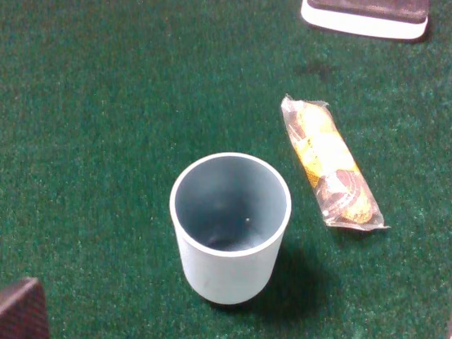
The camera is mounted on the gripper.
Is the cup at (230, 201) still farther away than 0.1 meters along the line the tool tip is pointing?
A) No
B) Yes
B) Yes
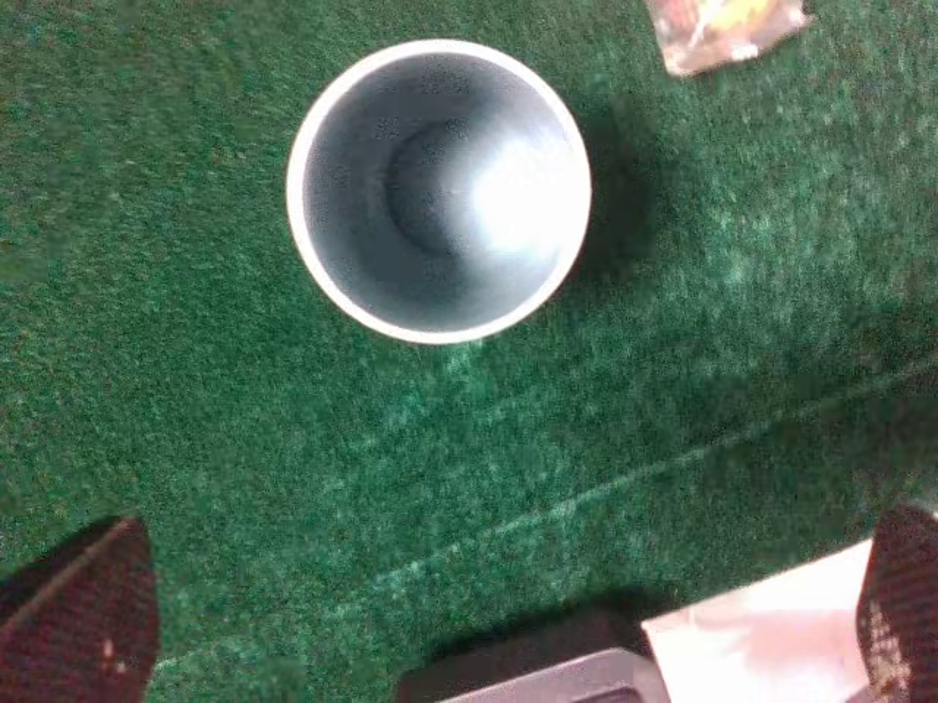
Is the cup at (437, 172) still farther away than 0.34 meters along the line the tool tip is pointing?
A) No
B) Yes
A) No
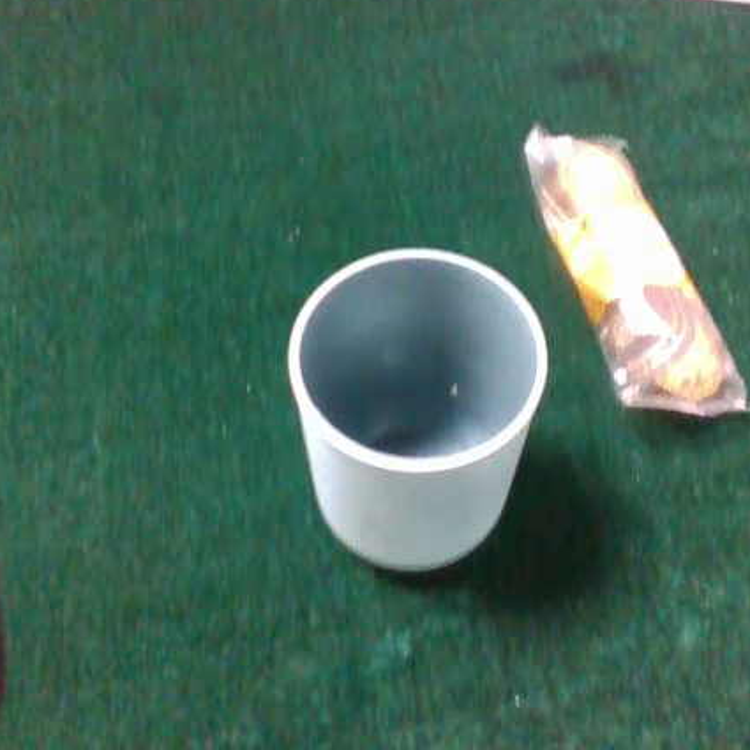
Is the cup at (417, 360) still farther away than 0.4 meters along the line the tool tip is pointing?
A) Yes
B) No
B) No
